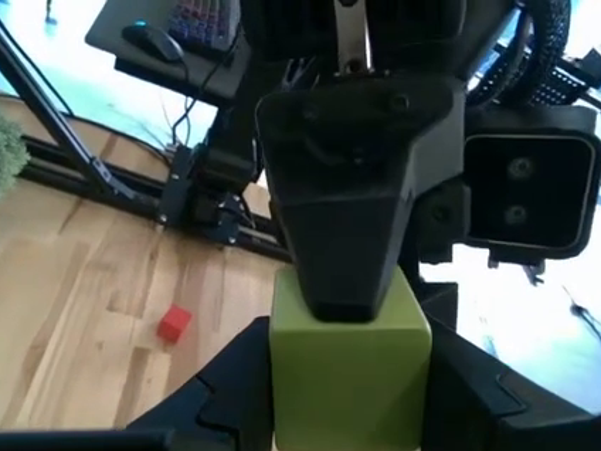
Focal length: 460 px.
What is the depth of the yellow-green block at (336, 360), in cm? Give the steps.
Actual size: about 2.9 cm
Edge pixels: (271, 360), (428, 360)
Size in pixels = 428 - 271 = 157 px
Depth = focal length * actual size / size in pixels = 460 * 2.9 / 157 = 8.5 cm
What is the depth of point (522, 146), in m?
0.165
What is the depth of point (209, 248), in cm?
71.3
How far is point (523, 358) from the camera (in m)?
2.413
